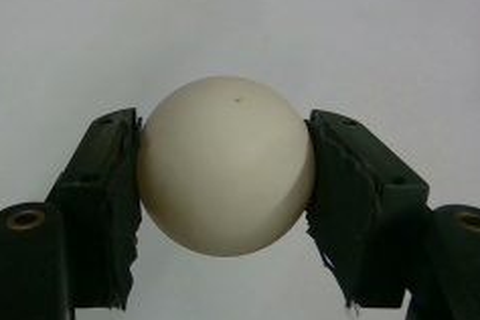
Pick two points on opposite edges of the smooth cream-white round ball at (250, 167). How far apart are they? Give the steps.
True size ≈ 3.6 cm
Edges: (138, 167), (312, 167)
Size in the image = 312 - 138 = 174 px
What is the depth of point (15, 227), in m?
0.068
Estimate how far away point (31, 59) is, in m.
0.290
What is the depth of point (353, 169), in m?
0.077
